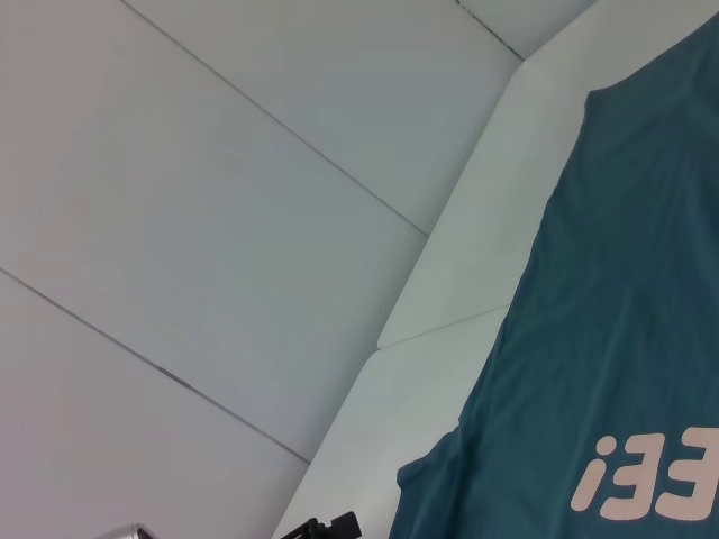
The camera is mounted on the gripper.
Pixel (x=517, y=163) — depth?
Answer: It's roughly 0.919 m from the lens.
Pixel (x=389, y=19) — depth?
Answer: It's roughly 1.129 m from the lens.
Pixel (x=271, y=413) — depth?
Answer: It's roughly 0.934 m from the lens.
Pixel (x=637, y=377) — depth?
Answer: It's roughly 0.444 m from the lens.
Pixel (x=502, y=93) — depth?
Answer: It's roughly 1.208 m from the lens.
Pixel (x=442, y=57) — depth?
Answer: It's roughly 1.166 m from the lens.
